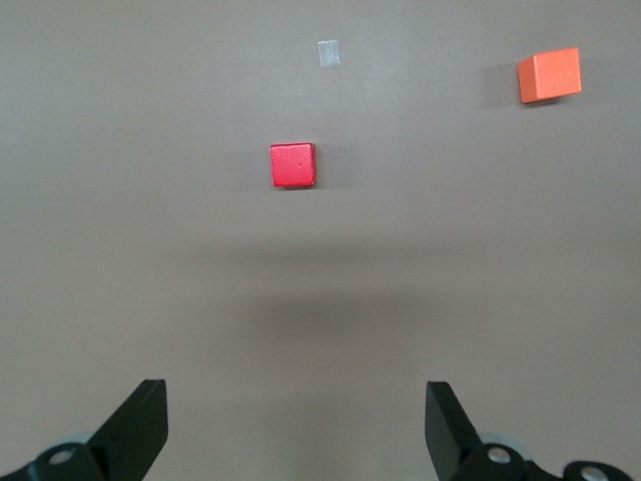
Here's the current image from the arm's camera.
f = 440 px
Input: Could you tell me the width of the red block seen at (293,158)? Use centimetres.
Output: 5.3
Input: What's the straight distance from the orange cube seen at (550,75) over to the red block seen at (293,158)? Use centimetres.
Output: 30.7
